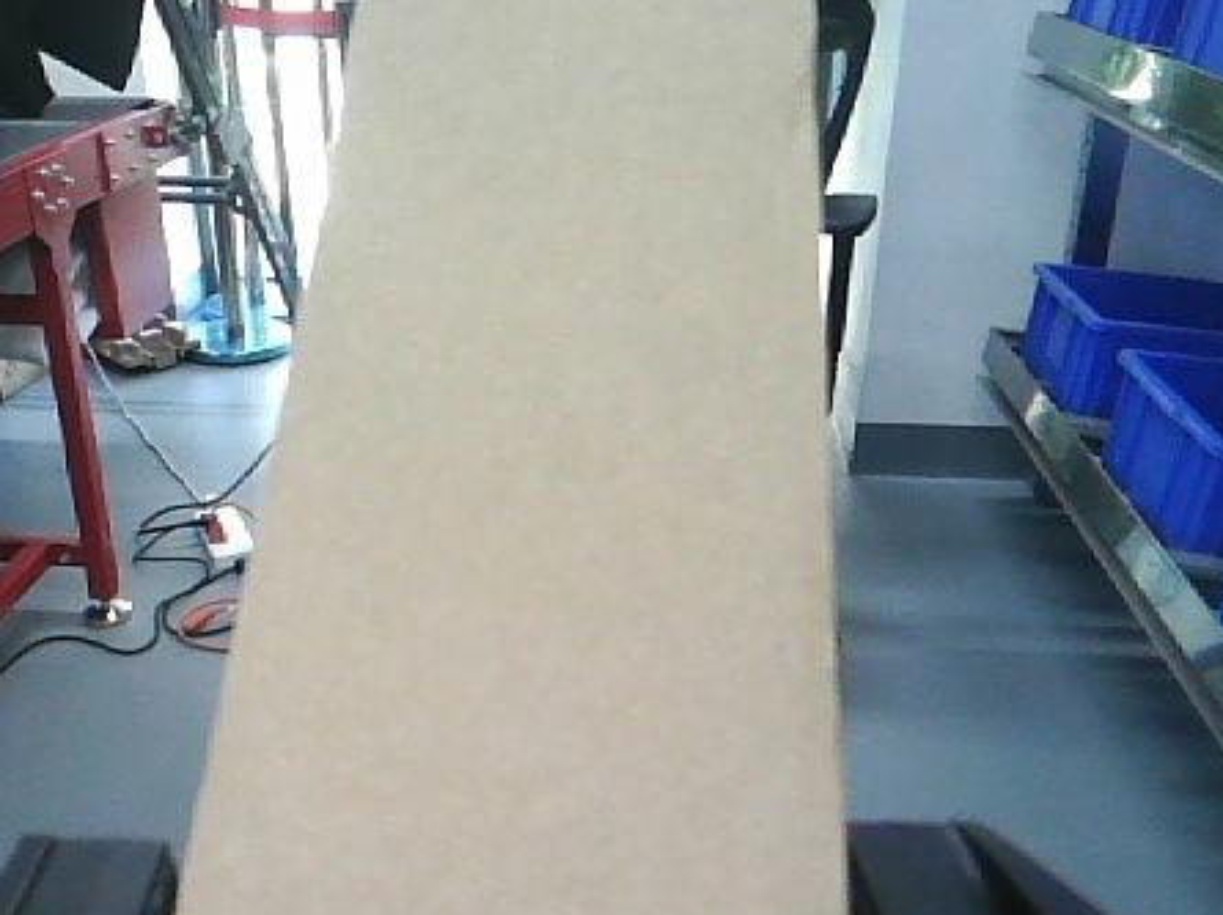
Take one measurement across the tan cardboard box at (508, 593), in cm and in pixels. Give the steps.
True size ~ 4.3 cm
Edges: (248, 593), (834, 593)
Size in the image = 834 - 248 = 586 px
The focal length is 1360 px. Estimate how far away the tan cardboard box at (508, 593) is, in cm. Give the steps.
Distance = focal length * true size / size in the image = 1360 * 4.3 / 586 = 10.0 cm
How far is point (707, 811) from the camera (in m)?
0.092
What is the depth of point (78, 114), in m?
2.307
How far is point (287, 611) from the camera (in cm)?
10.0
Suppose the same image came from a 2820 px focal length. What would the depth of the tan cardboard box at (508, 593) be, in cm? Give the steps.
Distance = focal length * true size / size in the image = 2820 * 4.3 / 586 = 20.7 cm
